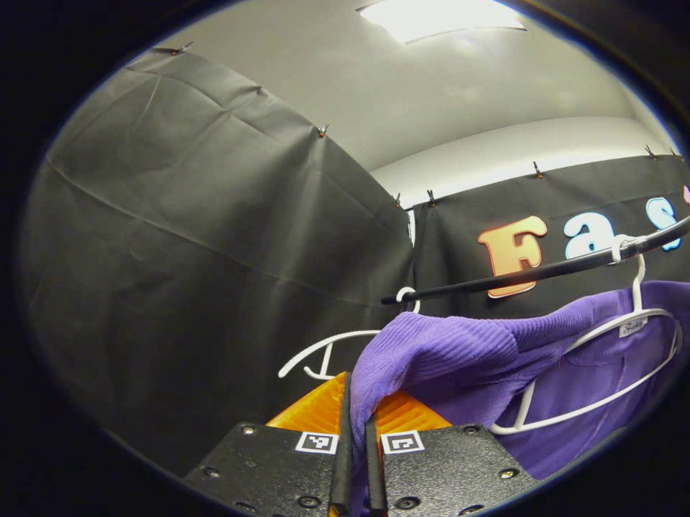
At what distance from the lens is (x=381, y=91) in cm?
133.7

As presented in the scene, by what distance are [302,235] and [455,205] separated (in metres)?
0.74

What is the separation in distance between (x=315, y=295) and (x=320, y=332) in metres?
0.11

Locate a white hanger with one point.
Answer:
(637, 299)

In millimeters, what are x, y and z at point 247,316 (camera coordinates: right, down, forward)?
(-201, 133, 428)

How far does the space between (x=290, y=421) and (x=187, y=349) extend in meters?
0.37

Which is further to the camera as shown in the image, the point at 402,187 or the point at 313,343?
the point at 402,187

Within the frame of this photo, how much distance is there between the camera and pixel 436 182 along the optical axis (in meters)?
1.66

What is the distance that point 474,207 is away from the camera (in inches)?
33.56

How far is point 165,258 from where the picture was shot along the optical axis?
1.046 feet

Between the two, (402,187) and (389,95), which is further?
(402,187)

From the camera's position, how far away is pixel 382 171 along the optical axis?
2.29m

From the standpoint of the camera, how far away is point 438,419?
0.229 feet

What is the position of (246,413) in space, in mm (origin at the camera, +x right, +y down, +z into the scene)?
(-217, 369, 349)

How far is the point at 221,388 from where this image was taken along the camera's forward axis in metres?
0.34

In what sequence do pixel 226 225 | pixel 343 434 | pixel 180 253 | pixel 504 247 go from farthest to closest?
1. pixel 504 247
2. pixel 226 225
3. pixel 180 253
4. pixel 343 434

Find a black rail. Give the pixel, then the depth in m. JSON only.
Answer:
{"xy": [549, 270], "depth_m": 0.184}

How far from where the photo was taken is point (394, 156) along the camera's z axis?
2.10 meters

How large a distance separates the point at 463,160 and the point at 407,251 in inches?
47.80

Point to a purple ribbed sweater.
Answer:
(470,352)
